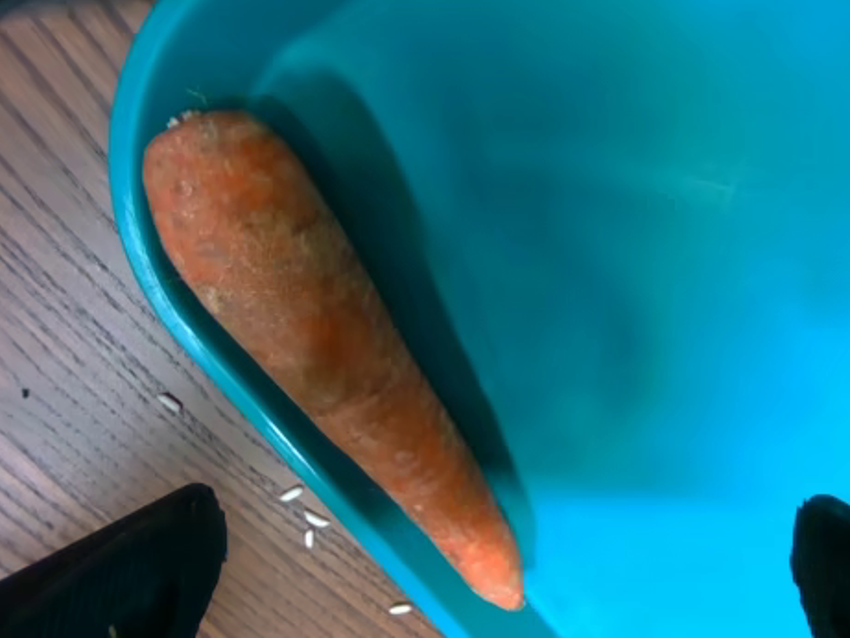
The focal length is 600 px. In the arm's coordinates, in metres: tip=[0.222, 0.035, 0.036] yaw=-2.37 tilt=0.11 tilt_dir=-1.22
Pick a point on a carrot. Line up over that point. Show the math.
Carrot: at (327, 343)
Going straight down, the gripper lands at: (497, 384)
Offset right in the image ≈ -0.031 m
Offset up in the image ≈ 0.023 m
Image right, in the arm's axes = (cos(yaw), sin(yaw)) = (cos(-2.37), sin(-2.37)) = (-0.717, -0.697)
Image up, in the arm's axes = (-sin(yaw), cos(yaw)) = (0.697, -0.717)
Move = offset right × image right + offset up × image up = -0.031 × (-0.717, -0.697) + 0.023 × (0.697, -0.717) = (0.038, 0.005) m
New position = tip + move = (0.222, 0.035) + (0.038, 0.005) = (0.260, 0.040) m
Length of the move = √(0.038² + 0.005²) = 0.038 m
Lined up to begin with (within 0.02 m)? 0.038 ≥ 0.02, so no
